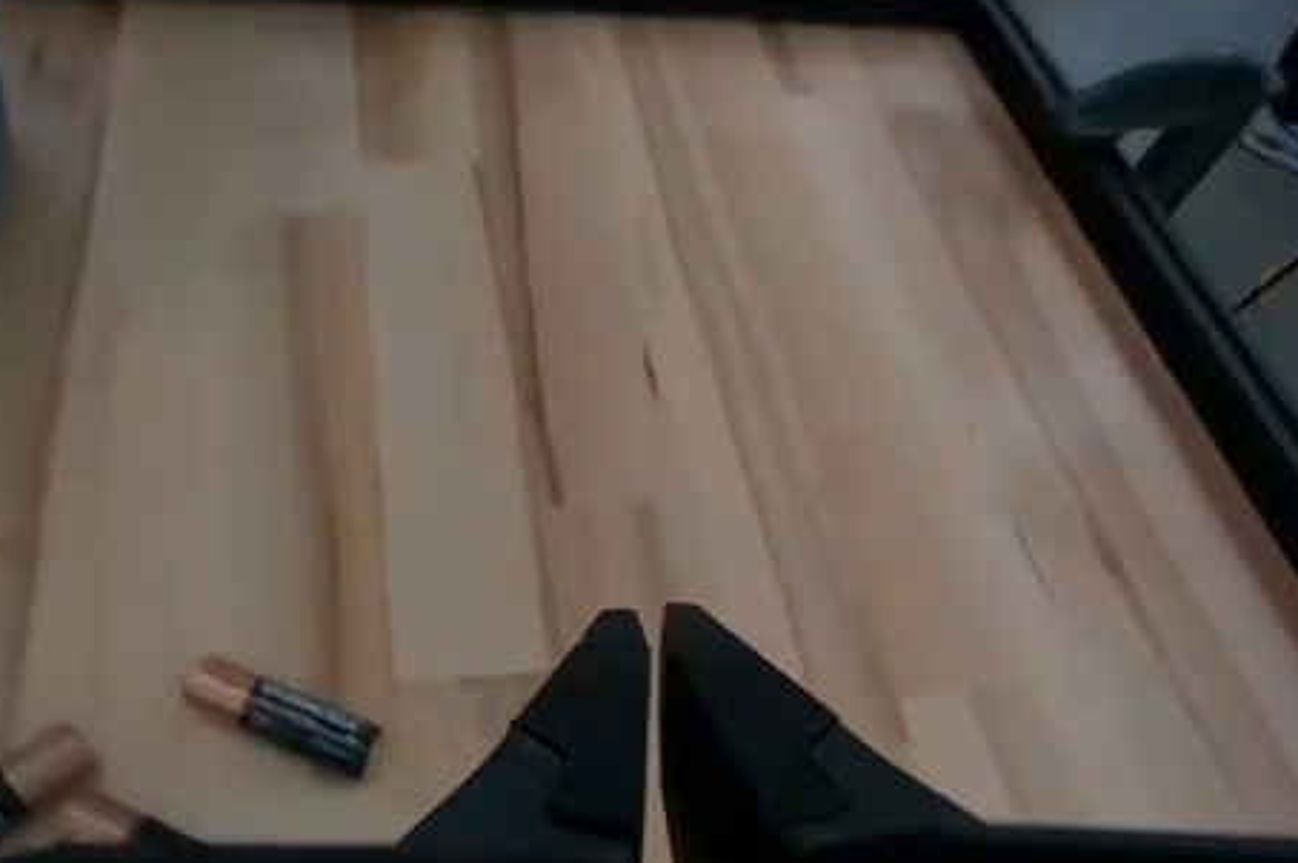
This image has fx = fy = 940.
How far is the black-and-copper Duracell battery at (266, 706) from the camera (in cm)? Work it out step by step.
Physical span ≈ 4.7 cm
Endpoints: (192, 673), (369, 753)
Span in pixels = sqrt((369 - 192)^2 + (753 - 673)^2) = 194 px
Distance = focal length * physical span / span in pixels = 940 * 4.7 / 194 = 22.8 cm
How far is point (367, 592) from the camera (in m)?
0.256
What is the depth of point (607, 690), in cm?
8.1
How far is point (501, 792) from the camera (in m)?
0.064
